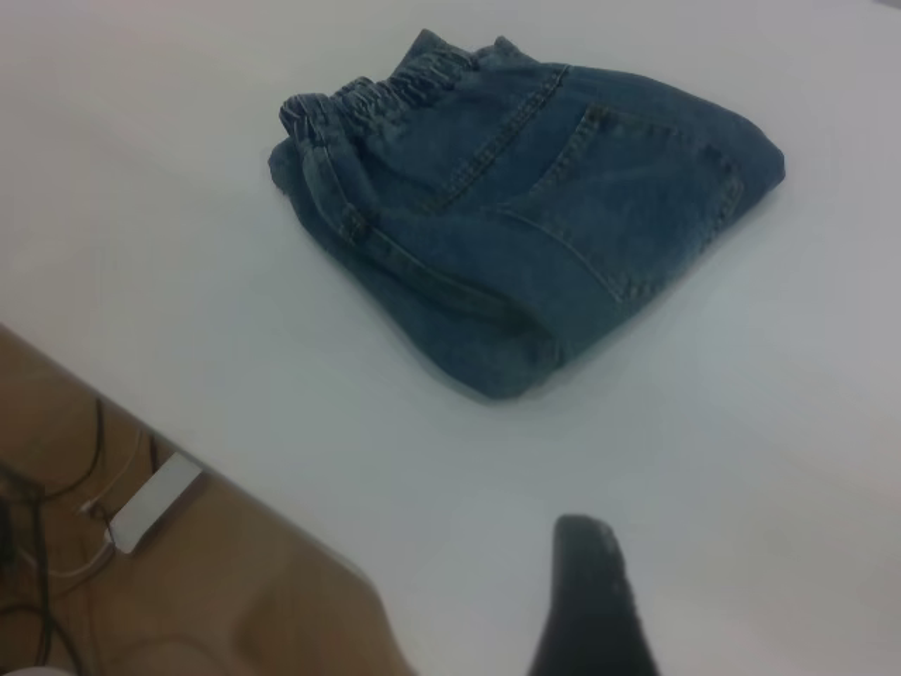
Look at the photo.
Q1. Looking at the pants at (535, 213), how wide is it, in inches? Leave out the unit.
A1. 8.7

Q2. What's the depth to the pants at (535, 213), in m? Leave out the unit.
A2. 0.498

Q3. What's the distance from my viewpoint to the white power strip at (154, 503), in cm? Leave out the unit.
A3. 149.5

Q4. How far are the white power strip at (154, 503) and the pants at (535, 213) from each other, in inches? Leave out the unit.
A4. 47.0

